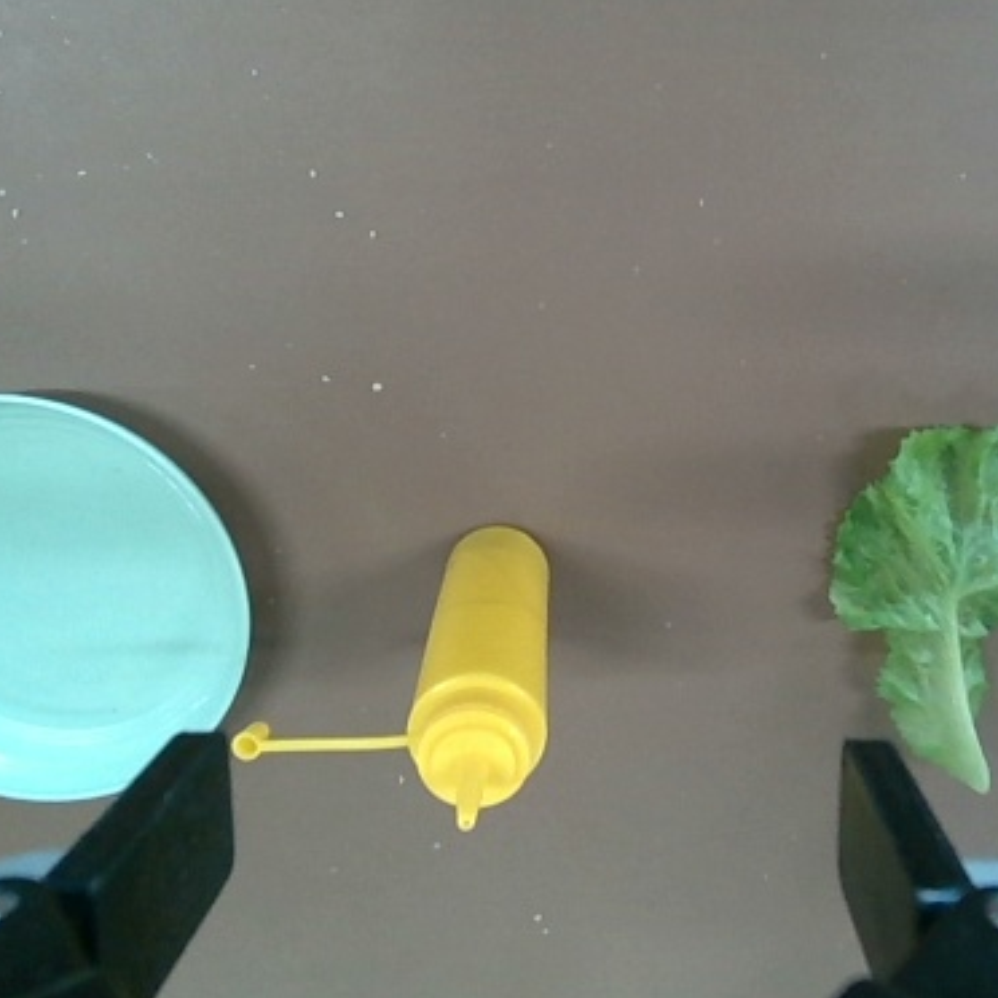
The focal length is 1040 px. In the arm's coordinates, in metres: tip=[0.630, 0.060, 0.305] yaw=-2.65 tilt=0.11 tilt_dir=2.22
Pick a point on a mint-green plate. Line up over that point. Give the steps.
Mint-green plate: pixel (25, 596)
Where the gripper would land: (569, 366)
Offset right in the image ≈ -0.254 m
Offset up in the image ≈ -0.103 m
Image right, in the arm's axes = (cos(yaw), sin(yaw)) = (cos(-2.65), sin(-2.65)) = (-0.882, -0.472)
Image up, in the arm's axes = (-sin(yaw), cos(yaw)) = (0.472, -0.882)
Move = offset right * image right + offset up * image up = -0.254 * (-0.882, -0.472) + (-0.103) * (0.472, -0.882) = (0.175, 0.211) m
Goal = tip + move = (0.630, 0.060) + (0.175, 0.211) = (0.805, 0.271) m
Length of the move = sqrt(0.175^2 + 0.211^2) = 0.274 m
Lined up before moving (within 0.02 m)? 0.274 >= 0.02, so no
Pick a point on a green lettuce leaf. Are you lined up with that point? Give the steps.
Green lettuce leaf: pixel (972, 529)
Where the gripper would land: (569, 366)
Offset right in the image ≈ 0.180 m
Offset up in the image ≈ -0.075 m
Image right, in the arm's axes = (cos(yaw), sin(yaw)) = (cos(-2.65), sin(-2.65)) = (-0.882, -0.472)
Image up, in the arm's axes = (-sin(yaw), cos(yaw)) = (0.472, -0.882)
Move = offset right * image right + offset up * image up = 0.180 * (-0.882, -0.472) + (-0.075) * (0.472, -0.882) = (-0.194, -0.019) m
Goal = tip + move = (0.630, 0.060) + (-0.194, -0.019) = (0.436, 0.041) m
Length of the move = sqrt((-0.194)^2 + (-0.019)^2) = 0.195 m
Lined up (within 0.02 m)? 0.195 >= 0.02, so no
